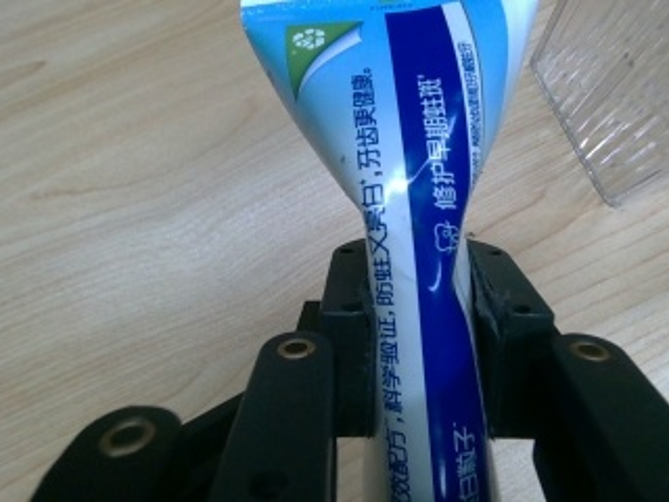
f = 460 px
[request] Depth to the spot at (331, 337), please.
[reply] It's 0.079 m away.
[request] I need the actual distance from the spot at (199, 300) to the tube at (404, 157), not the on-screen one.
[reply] ~0.128 m
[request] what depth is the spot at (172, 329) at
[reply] It's 0.180 m away.
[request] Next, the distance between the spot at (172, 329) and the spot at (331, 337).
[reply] I get 0.119 m.
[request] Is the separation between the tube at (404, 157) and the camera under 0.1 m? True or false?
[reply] True.
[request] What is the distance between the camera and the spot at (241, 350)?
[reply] 0.177 m, roughly.
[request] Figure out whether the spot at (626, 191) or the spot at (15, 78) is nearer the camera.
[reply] The spot at (626, 191), it seems.
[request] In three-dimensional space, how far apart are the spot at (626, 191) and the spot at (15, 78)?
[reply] They're about 0.263 m apart.
